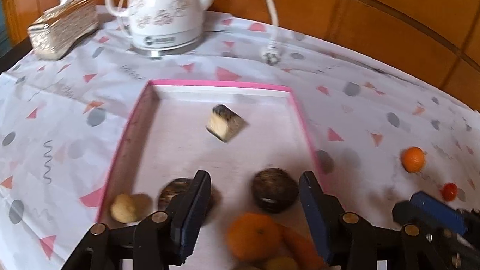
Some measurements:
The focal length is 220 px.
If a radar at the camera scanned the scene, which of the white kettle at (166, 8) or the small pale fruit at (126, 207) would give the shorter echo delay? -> the small pale fruit
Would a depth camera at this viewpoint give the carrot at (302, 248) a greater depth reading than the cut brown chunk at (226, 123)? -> no
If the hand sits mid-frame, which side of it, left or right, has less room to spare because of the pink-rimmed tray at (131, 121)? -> left
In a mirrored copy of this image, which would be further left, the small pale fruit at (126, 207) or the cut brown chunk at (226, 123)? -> the cut brown chunk
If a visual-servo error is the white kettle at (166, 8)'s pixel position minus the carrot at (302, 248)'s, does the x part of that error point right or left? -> left
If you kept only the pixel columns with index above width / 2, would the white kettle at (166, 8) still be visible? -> no
